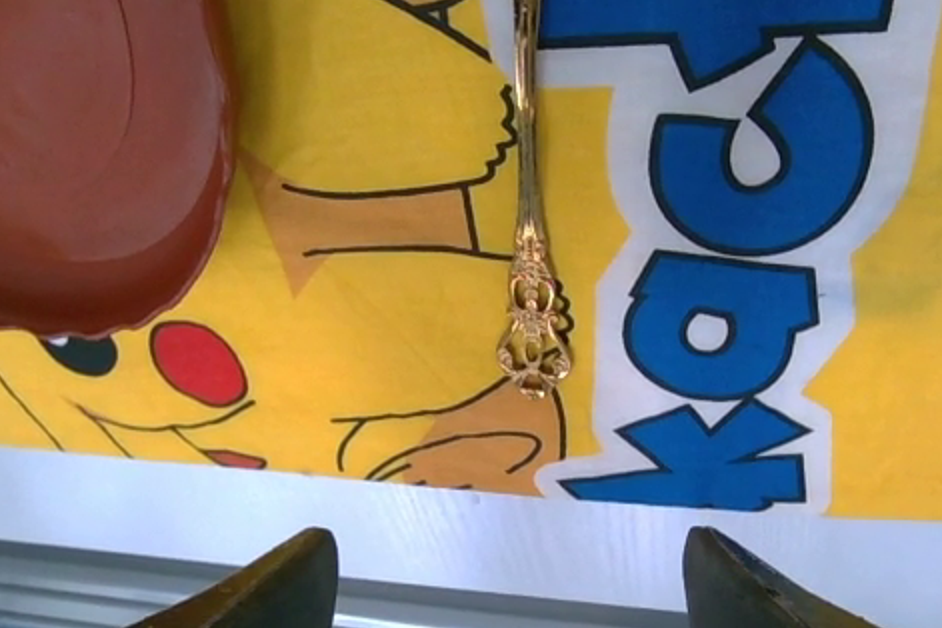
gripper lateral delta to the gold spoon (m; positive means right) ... 0.006
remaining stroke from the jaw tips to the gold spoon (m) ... 0.073
